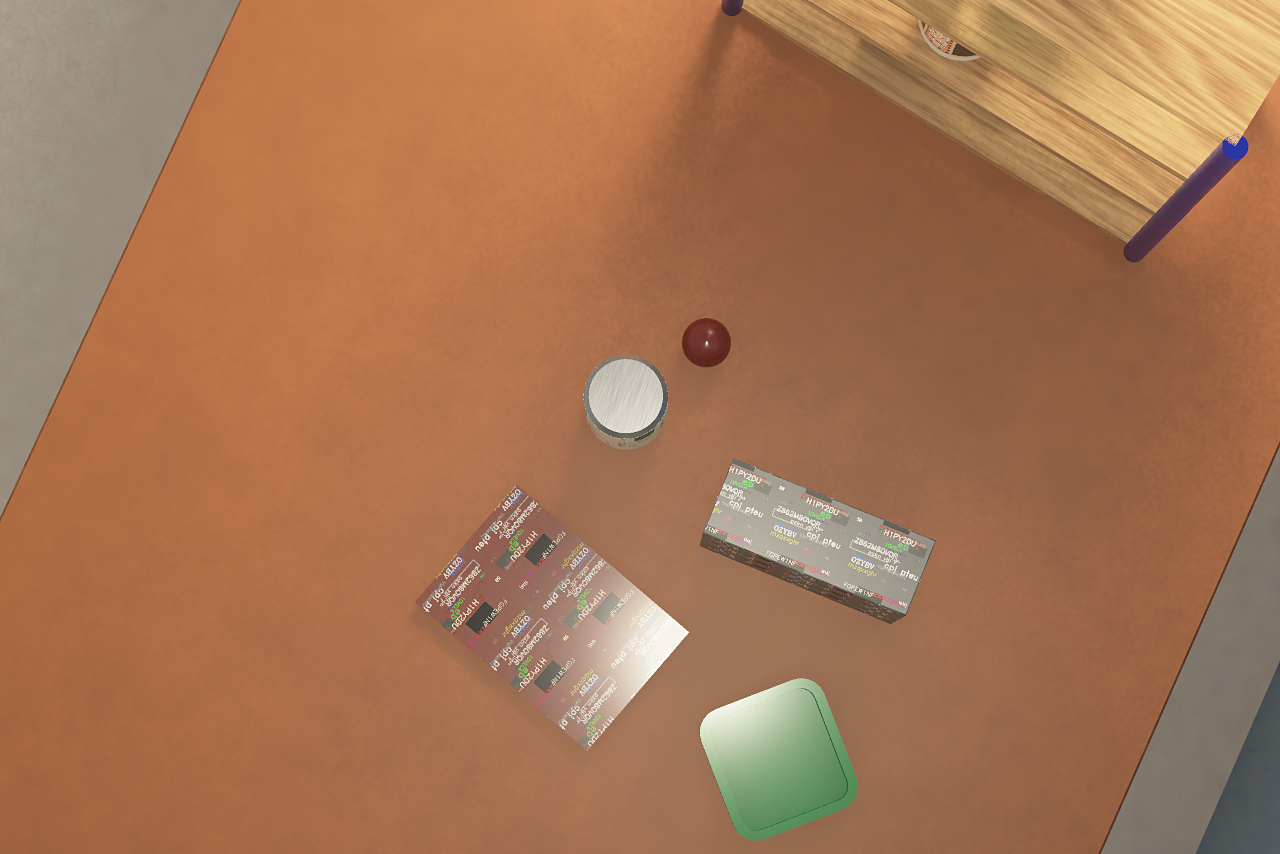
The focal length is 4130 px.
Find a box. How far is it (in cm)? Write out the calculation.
Position in the image: (816, 542)
Endpoints: (716, 502), (917, 584)
Size in the image = √((917 − 716)² + (584 − 502)²) = 217 px
True size ≈ 16.4 cm
Distance = focal length × true size / size in the image = 4130 × 16.4 / 217 = 312.1 cm
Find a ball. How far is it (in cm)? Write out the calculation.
Position in the image: (706, 342)
Endpoints: (706, 318), (706, 367)
Size in the image = 367 − 318 = 49 px
True size ≈ 3.9 cm
Distance = focal length × true size / size in the image = 4130 × 3.9 / 49 = 328.7 cm
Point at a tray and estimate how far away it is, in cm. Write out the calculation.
Position in the image: (778, 759)
Endpoints: (754, 695), (803, 824)
Size in the image = √((803 − 754)² + (824 − 695)²) = 138 px
True size ≈ 11.0 cm
Distance = focal length × true size / size in the image = 4130 × 11.0 / 138 = 329.2 cm
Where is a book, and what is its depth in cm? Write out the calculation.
Position in the image: (551, 617)
Endpoints: (465, 543), (637, 691)
Size in the image = √((637 − 465)² + (691 − 543)²) = 227 px
True size ≈ 18.2 cm
Distance = focal length × true size / size in the image = 4130 × 18.2 / 227 = 331.1 cm
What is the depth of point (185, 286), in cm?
334.8
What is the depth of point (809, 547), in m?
3.132
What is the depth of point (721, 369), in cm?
334.2
